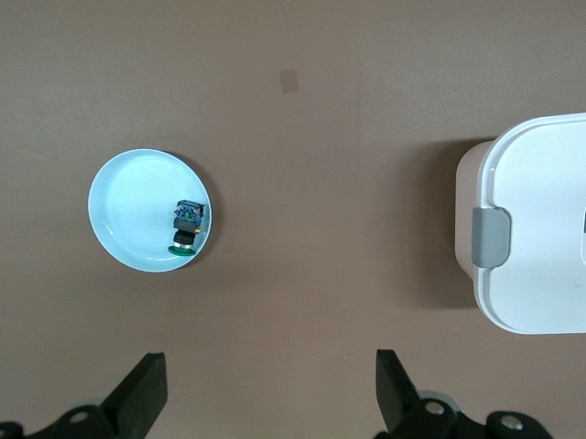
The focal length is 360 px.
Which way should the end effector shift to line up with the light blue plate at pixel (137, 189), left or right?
left
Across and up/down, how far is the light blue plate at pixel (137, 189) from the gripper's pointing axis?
left 22.8cm / up 8.1cm
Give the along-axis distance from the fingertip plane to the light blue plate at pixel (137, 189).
37.6cm
